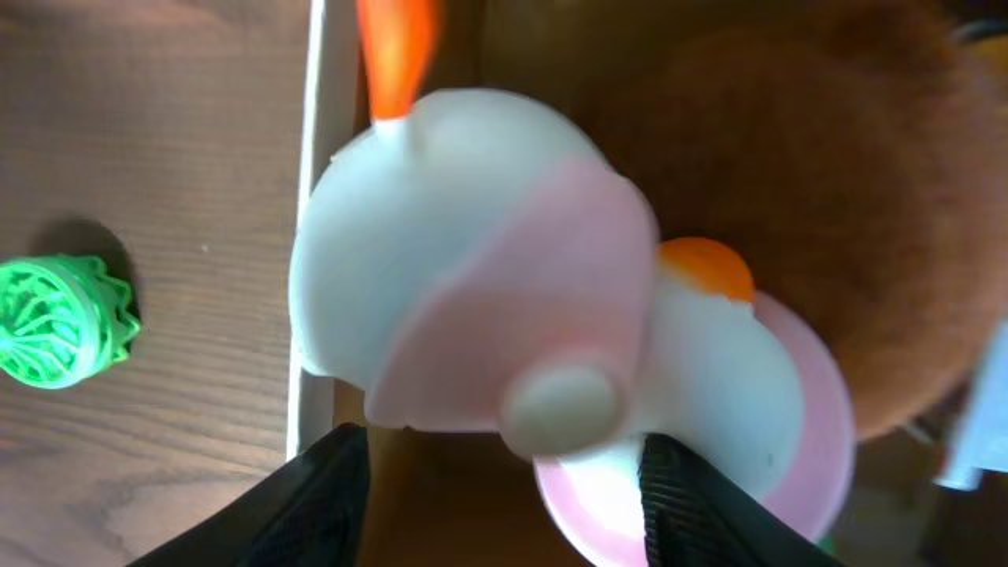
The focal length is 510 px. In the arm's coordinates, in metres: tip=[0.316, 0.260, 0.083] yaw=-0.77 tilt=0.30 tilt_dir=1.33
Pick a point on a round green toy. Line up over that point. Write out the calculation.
Round green toy: at (68, 323)
Going straight down, the gripper lands at: (541, 335)
Gap right in the picture ≈ -0.175 m
Gap up in the picture ≈ 0.003 m
Picture right, in the arm's axes = (cos(yaw), sin(yaw)) = (cos(-0.77), sin(-0.77)) = (0.718, -0.696)
Picture up, in the arm's axes = (-sin(yaw), cos(yaw)) = (0.696, 0.718)
Move = gap right × picture right + gap up × picture up = -0.175 × (0.718, -0.696) + 0.003 × (0.696, 0.718) = (-0.124, 0.124) m
Target = tip + move = (0.316, 0.260) + (-0.124, 0.124) = (0.192, 0.384) m
Length of the move = √((-0.124)² + 0.124²) = 0.175 m
Lined up to begin with (within 0.02 m)? 0.175 ≥ 0.02, so no
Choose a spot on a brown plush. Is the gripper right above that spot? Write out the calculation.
Brown plush: at (758, 156)
Going straight down, the gripper lands at: (541, 335)
Gap right in the picture ≈ 0.064 m
Gap up in the picture ≈ 0.062 m
Picture right, in the arm's axes = (cos(yaw), sin(yaw)) = (cos(-0.77), sin(-0.77)) = (0.718, -0.696)
Picture up, in the arm's axes = (-sin(yaw), cos(yaw)) = (0.696, 0.718)
Move = gap right × picture right + gap up × picture up = 0.064 × (0.718, -0.696) + 0.062 × (0.696, 0.718) = (0.089, 0.000) m
Target = tip + move = (0.316, 0.260) + (0.089, 0.000) = (0.405, 0.260) m
Length of the move = √(0.089² + 0.000²) = 0.089 m
Lined up (within 0.02 m)? 0.089 ≥ 0.02, so no
